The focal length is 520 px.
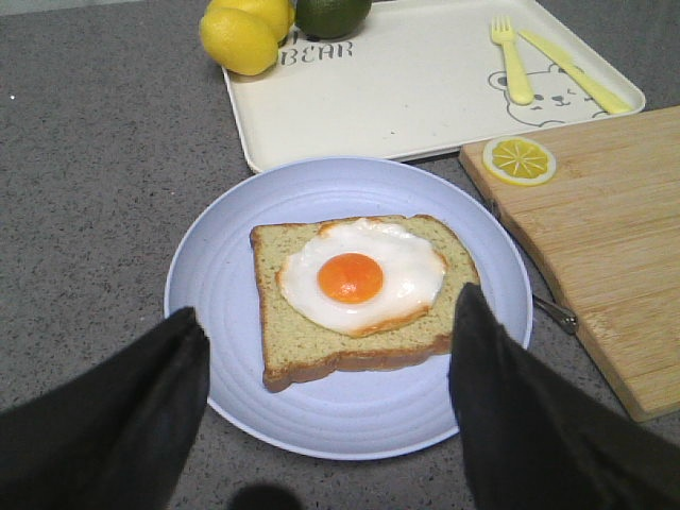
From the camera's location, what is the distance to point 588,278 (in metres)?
0.343

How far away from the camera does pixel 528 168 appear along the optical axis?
16.20 inches

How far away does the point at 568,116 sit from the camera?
19.14 inches

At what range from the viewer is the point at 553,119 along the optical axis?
1.586 ft

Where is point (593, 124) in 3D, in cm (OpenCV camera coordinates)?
(21.9, -9.2, 45.5)

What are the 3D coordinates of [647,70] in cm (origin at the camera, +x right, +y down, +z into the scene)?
(32.0, -16.7, 54.7)

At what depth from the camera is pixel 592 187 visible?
403 millimetres

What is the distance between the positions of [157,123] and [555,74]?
15.45 inches

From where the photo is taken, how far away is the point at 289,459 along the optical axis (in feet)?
0.923

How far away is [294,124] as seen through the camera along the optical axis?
0.474 meters

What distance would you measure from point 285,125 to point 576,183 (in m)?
0.249

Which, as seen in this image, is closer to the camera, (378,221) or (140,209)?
(378,221)

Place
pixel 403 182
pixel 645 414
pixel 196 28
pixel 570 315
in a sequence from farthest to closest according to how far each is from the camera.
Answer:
pixel 196 28
pixel 403 182
pixel 570 315
pixel 645 414

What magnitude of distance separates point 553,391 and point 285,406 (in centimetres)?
23.5

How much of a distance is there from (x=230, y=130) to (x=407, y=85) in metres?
0.181

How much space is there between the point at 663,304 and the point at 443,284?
0.139 m

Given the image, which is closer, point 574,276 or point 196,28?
point 574,276

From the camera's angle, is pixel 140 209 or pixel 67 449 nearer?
pixel 67 449

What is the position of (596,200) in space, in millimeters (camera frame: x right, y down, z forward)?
(192, -23, 393)

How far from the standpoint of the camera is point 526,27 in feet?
1.960

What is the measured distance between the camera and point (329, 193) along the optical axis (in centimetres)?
40.1

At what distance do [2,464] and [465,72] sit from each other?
537mm

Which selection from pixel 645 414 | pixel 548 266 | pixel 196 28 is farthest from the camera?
pixel 196 28
